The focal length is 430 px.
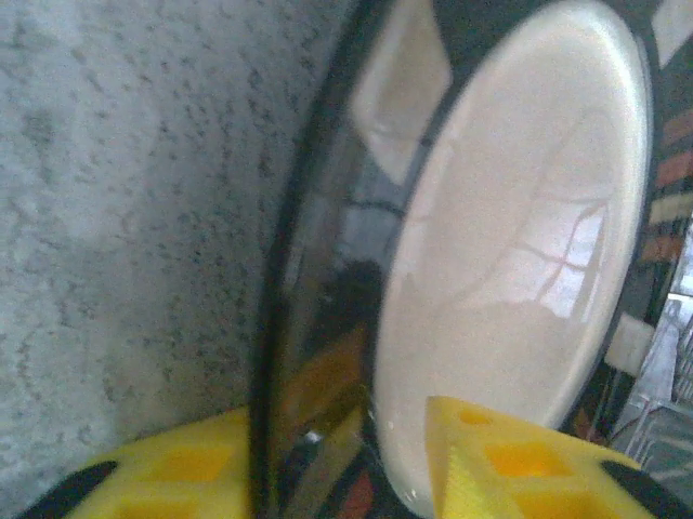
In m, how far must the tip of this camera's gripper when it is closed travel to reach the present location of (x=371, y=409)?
0.01

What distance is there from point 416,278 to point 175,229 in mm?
58

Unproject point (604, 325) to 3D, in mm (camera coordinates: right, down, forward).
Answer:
(110, 29, 182)

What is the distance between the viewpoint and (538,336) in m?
0.15

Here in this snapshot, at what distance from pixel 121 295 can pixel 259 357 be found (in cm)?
2.8

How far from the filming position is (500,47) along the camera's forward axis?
10.0cm

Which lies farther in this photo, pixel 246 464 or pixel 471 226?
pixel 471 226

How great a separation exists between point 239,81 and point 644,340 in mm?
213

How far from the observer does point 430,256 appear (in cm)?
10.6

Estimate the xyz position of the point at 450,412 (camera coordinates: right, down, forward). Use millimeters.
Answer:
(19, 29, 80)

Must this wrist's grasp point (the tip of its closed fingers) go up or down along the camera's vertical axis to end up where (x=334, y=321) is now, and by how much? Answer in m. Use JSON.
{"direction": "up", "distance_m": 0.022}

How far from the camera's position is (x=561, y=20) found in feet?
0.36

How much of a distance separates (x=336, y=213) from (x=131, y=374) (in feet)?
0.15

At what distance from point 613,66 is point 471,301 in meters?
0.09

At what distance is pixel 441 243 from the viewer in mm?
107

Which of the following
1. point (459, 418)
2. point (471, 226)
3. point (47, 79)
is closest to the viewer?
point (47, 79)

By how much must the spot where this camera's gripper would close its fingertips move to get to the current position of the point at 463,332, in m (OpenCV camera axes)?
(0.031, -0.014, 0.031)

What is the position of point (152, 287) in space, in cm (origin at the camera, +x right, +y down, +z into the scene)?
(-3.2, 0.4, 6.8)

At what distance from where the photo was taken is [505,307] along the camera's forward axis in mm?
135

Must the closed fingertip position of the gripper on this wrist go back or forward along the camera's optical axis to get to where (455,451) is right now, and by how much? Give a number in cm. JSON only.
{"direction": "back", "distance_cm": 2.5}

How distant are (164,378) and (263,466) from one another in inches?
0.89

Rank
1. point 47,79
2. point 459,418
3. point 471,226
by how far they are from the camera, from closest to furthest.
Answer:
point 47,79
point 459,418
point 471,226

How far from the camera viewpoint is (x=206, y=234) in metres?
0.07

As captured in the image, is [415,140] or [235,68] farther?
[415,140]

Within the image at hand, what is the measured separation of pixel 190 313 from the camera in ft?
0.24

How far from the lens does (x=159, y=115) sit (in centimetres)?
6.2
